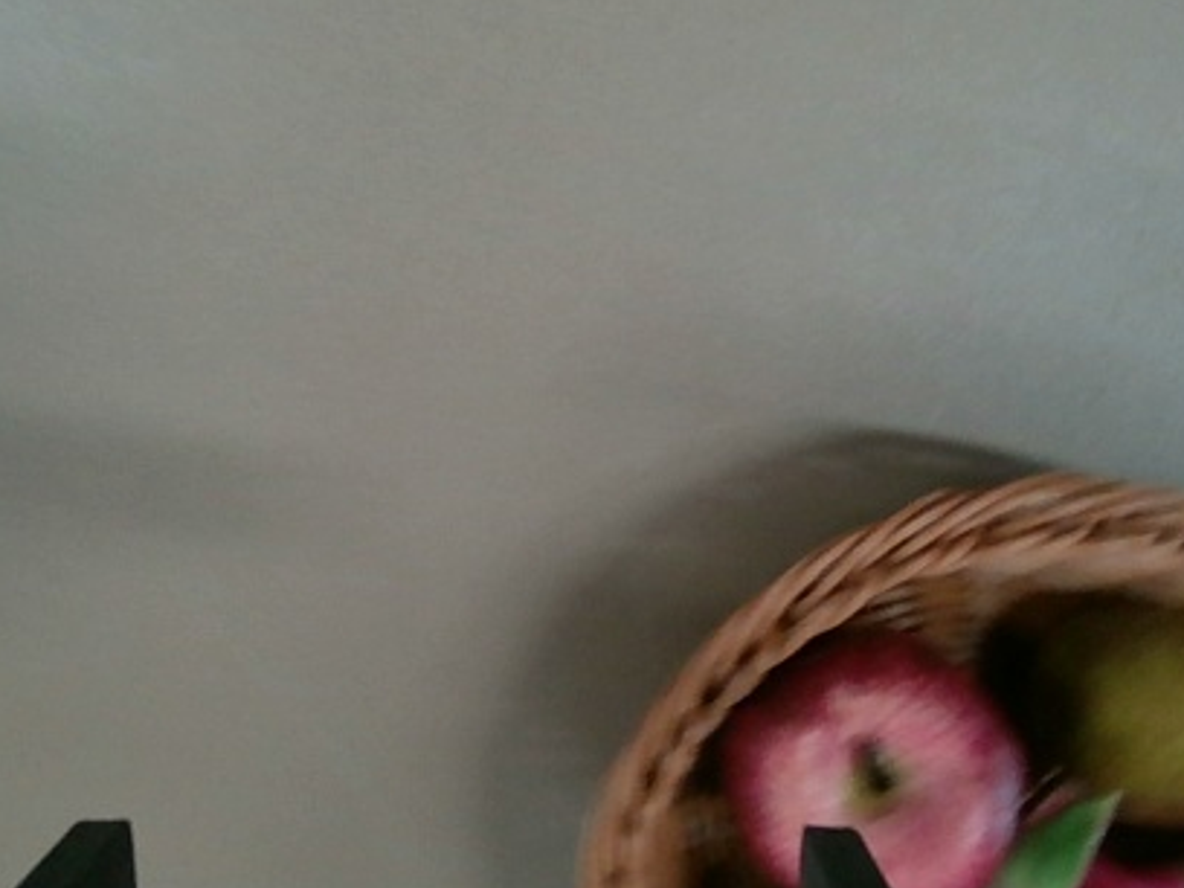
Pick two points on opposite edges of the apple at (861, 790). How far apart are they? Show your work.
Physical size ≈ 7.0 cm
Edges: (756, 860), (992, 703)
Size in pixels = √((992 - 756)² + (860 - 703)²) = 283 px
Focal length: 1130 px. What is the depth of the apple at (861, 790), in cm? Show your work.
Depth = focal length × physical size / size in pixels = 1130 × 7.0 / 283 = 28.0 cm
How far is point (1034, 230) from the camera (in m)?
0.326
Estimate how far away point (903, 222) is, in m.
0.324
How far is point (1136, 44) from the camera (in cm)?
31.5
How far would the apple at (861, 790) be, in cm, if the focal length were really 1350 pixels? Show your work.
Depth = focal length × physical size / size in pixels = 1350 × 7.0 / 283 = 33.4 cm
